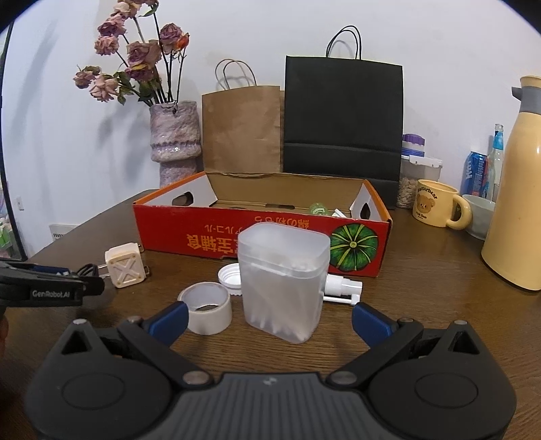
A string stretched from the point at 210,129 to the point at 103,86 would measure 0.301 m.
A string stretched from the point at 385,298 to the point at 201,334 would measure 0.187 m.
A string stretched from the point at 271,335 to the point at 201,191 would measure 0.357 m.
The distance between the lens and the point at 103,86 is 0.388 m.
